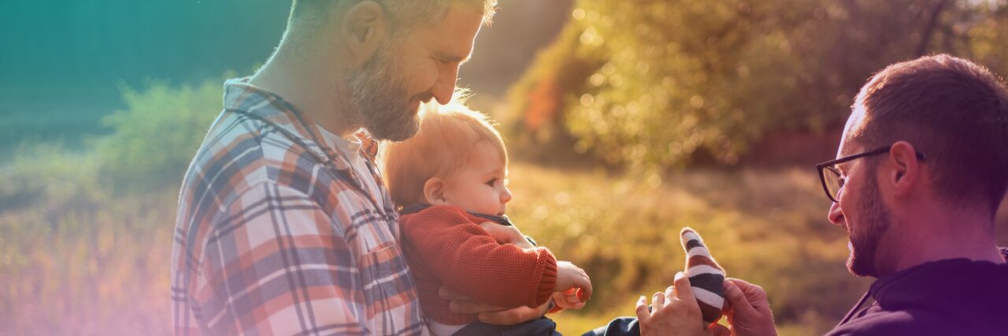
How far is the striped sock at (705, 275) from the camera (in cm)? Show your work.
Edge pixels: (683, 227), (719, 319)
True size ≈ 29.9 cm
Size in pixels = √((719 − 683)² + (319 − 227)²) = 99 px
Focal length ≈ 780 px
Distance = focal length × true size ÷ size in pixels = 780 × 29.9 ÷ 99 = 235.6 cm
